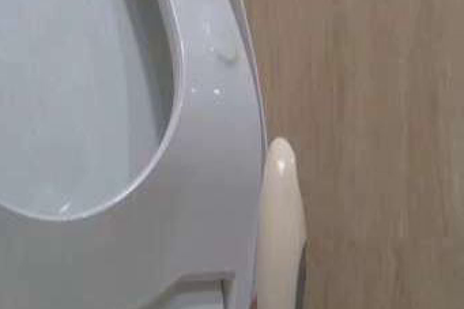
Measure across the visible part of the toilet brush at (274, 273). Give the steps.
Real size ≈ 1.9 cm
Endpoints: (257, 273), (301, 275)
Apparent size = √((301 - 257)² + (275 - 273)²) = 44 px
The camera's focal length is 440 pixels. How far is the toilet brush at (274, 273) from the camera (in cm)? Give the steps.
Distance = focal length × real size / apparent size = 440 × 1.9 / 44 = 19.0 cm
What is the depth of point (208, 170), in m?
0.383
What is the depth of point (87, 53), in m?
0.398
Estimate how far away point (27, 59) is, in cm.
36.8
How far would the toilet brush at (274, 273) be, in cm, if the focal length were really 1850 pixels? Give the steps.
Distance = focal length × real size / apparent size = 1850 × 1.9 / 44 = 79.9 cm
